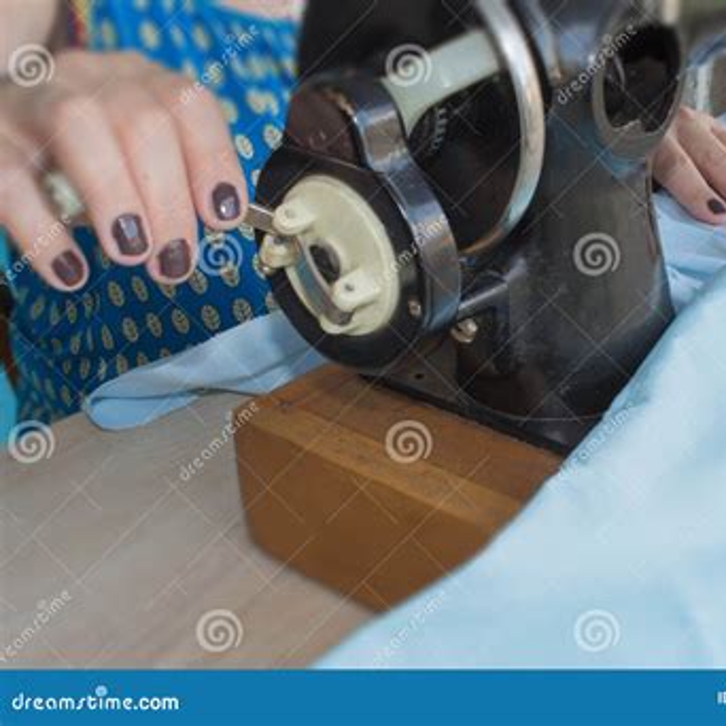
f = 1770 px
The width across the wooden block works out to 7.2 inches.
